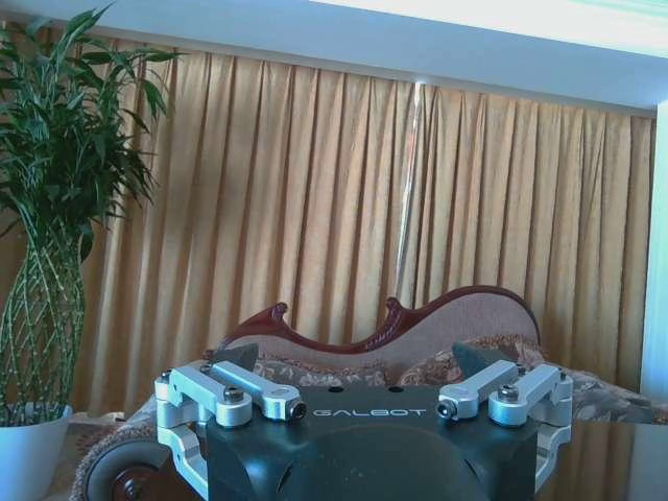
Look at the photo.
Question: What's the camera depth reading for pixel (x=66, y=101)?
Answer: Roughly 6.4 feet.

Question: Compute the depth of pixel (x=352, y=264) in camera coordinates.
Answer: Roughly 8.6 feet.

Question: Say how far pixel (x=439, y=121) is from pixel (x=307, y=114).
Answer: Roughly 2.9 feet.

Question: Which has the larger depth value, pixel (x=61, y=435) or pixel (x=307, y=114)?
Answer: Pixel (x=307, y=114).

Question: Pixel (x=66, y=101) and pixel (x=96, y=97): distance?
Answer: Roughly 0.5 feet.

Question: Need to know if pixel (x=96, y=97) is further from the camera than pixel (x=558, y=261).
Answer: No.

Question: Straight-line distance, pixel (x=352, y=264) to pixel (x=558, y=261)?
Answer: Roughly 4.7 feet.

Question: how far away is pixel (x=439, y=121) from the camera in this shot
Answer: Roughly 9.0 feet.

